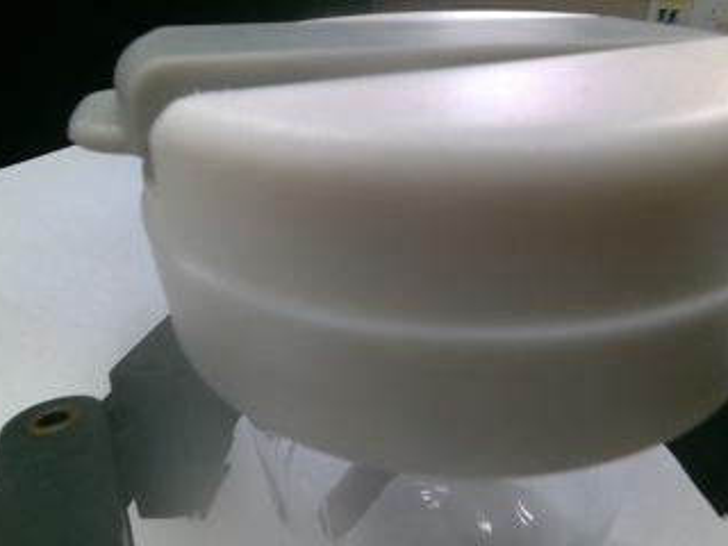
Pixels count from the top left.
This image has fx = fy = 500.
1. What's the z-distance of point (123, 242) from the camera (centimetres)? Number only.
28.1
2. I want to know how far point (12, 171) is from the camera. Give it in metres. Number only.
0.385
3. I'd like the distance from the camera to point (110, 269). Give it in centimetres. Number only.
25.9
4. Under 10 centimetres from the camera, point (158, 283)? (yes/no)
no
